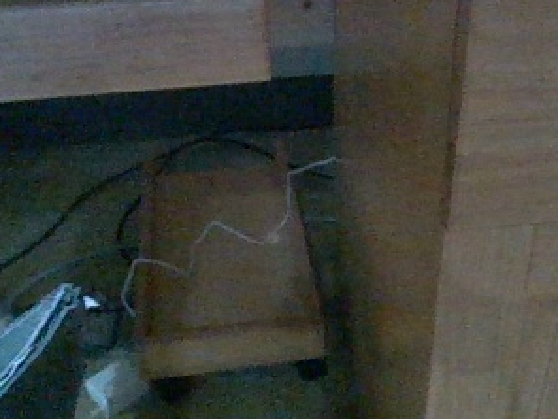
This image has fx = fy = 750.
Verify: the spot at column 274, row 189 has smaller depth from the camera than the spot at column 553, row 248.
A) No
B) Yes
A
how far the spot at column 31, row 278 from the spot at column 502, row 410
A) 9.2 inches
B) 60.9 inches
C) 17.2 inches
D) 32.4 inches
D
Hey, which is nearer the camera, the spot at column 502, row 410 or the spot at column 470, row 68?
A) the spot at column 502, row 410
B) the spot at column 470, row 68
B
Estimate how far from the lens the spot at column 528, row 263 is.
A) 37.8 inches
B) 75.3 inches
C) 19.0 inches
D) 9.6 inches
C
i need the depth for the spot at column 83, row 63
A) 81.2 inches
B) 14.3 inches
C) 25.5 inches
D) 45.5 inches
B
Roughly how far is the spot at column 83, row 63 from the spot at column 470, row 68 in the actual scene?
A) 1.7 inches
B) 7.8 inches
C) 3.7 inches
B
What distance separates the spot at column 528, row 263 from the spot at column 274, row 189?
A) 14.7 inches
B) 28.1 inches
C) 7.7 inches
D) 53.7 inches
B
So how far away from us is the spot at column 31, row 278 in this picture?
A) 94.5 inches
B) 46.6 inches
B
